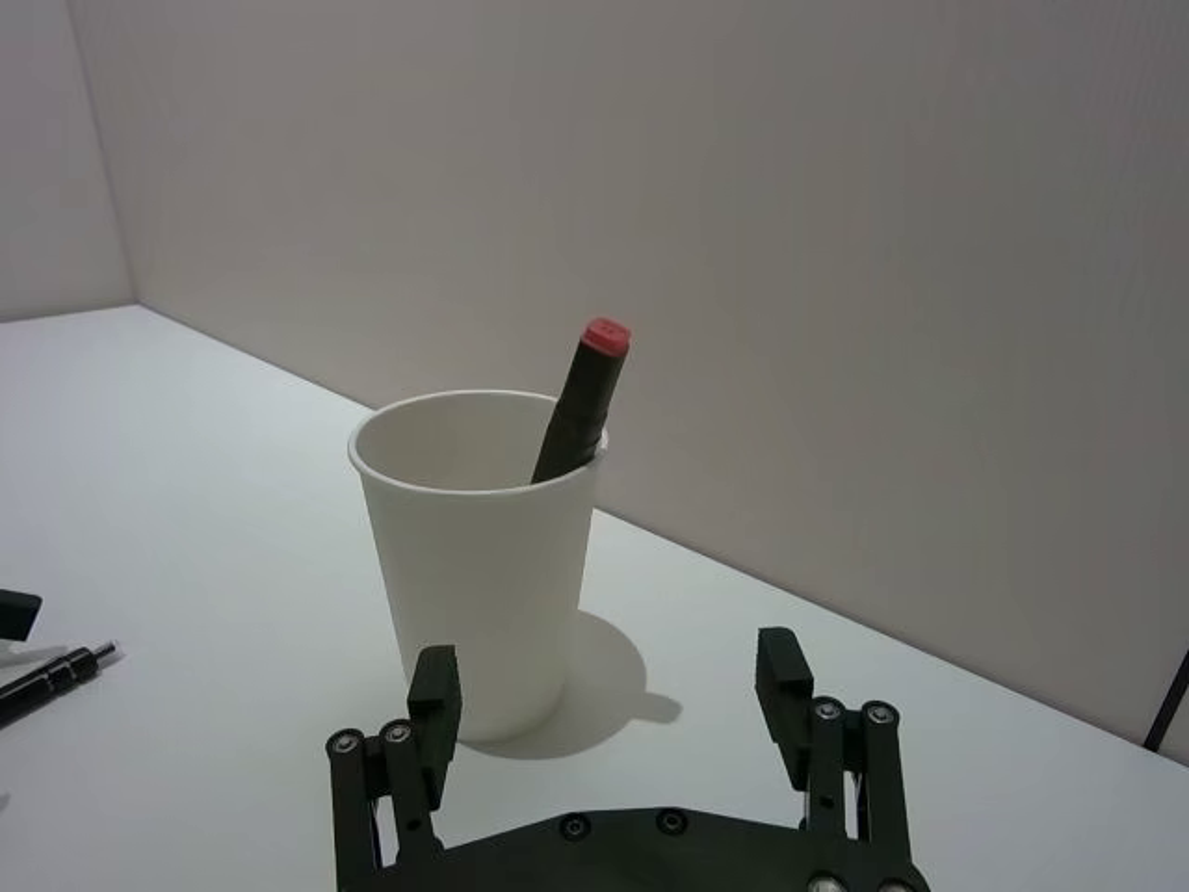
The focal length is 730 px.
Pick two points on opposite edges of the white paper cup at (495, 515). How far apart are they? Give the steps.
Actual span ≈ 12.6 cm
Endpoints: (463, 391), (546, 714)
Span in pixels = √((546 - 463)² + (714 - 391)²) = 333 px
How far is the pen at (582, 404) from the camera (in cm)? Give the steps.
Actual span ≈ 5.3 cm
Endpoints: (559, 476), (611, 319)
Span in pixels = √((611 - 559)² + (476 - 319)²) = 165 px
Depth = focal length · actual span / span in pixels = 730 · 5.3 / 165 = 23.4 cm
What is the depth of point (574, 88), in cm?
34.7
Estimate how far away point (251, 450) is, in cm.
48.5
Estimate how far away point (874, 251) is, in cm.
27.4
